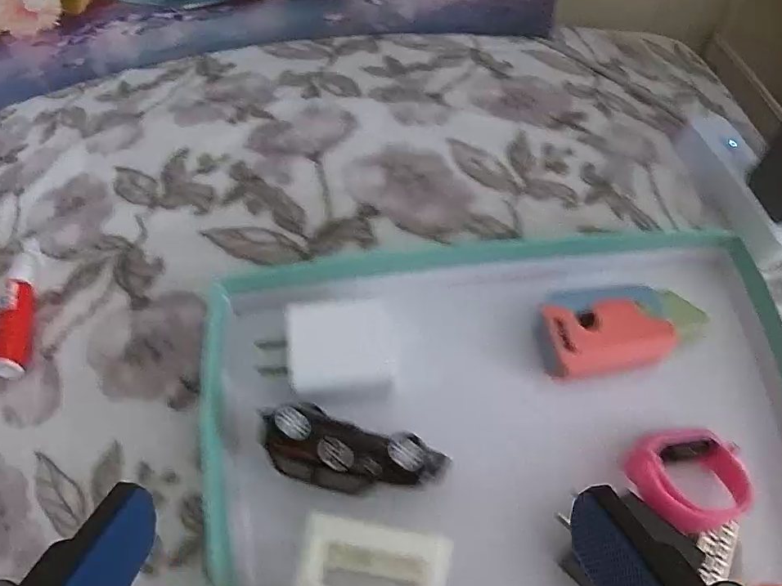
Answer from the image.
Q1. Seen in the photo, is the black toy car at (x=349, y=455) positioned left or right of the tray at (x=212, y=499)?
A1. right

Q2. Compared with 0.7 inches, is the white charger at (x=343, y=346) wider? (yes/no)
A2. yes

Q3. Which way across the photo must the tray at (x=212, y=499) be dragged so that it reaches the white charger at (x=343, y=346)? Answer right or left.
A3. right

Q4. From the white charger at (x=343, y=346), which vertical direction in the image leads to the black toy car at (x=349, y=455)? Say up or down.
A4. down

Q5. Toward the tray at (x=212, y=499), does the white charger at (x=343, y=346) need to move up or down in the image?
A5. down

